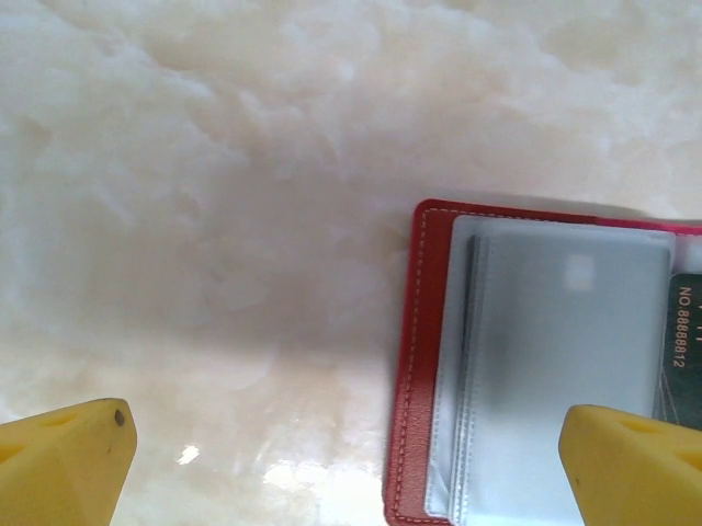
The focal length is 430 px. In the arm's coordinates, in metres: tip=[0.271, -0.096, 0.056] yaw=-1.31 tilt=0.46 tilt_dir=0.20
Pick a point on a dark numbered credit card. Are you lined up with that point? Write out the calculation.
Dark numbered credit card: at (686, 341)
Going straight down, the gripper lands at: (342, 373)
Error right in the picture ≈ 0.104 m
Error up in the picture ≈ 0.014 m
Picture right, in the arm's axes = (cos(yaw), sin(yaw)) = (cos(-1.31), sin(-1.31)) = (0.258, -0.966)
Picture up, in the arm's axes = (-sin(yaw), cos(yaw)) = (0.966, 0.258)
Move = error right × picture right + error up × picture up = 0.104 × (0.258, -0.966) + 0.014 × (0.966, 0.258) = (0.040, -0.097) m
Target = tip + move = (0.271, -0.096) + (0.040, -0.097) = (0.311, -0.193) m
Distance to move = √(0.040² + (-0.097)²) = 0.105 m
Lined up (within 0.02 m)? 0.105 ≥ 0.02, so no
